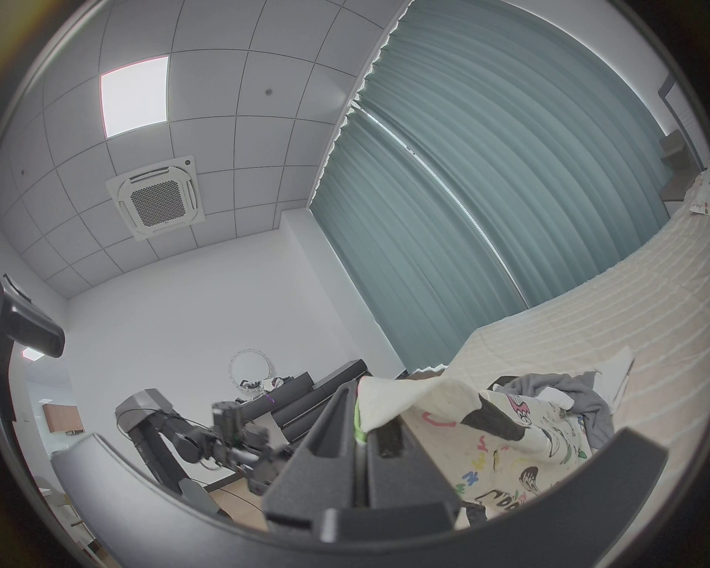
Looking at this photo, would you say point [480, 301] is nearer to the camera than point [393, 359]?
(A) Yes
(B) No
A

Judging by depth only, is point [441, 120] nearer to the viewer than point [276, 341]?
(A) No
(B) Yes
B

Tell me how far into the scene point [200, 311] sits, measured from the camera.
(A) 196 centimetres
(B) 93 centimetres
A

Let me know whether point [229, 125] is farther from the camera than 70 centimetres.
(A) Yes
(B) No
A

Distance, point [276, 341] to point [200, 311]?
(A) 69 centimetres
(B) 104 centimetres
B

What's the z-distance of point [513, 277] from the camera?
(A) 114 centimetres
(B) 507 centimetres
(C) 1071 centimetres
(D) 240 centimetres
A

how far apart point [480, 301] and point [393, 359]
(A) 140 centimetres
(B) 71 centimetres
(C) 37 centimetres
A

